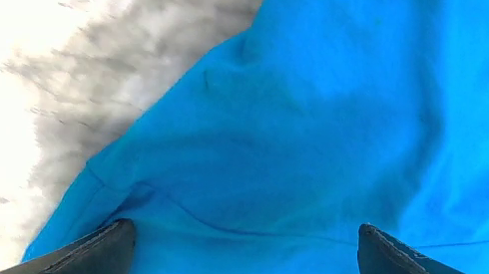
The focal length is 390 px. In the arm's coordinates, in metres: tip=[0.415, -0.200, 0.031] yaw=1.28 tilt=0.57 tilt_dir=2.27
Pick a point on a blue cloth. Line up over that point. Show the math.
Blue cloth: at (395, 93)
Going straight down, the gripper lands at: (235, 216)
Error right in the picture ≈ 0.069 m
Error up in the picture ≈ 0.047 m
Picture right, in the arm's axes = (cos(yaw), sin(yaw)) = (cos(1.28), sin(1.28)) = (0.287, 0.958)
Picture up, in the arm's axes = (-sin(yaw), cos(yaw)) = (-0.958, 0.287)
Move = error right × picture right + error up × picture up = 0.069 × (0.287, 0.958) + 0.047 × (-0.958, 0.287) = (-0.025, 0.080) m
Target = tip + move = (0.415, -0.200) + (-0.025, 0.080) = (0.390, -0.120) m
Length of the move = √((-0.025)² + 0.080²) = 0.084 m
Lined up before the move (within 0.02 m)? 0.084 ≥ 0.02, so no
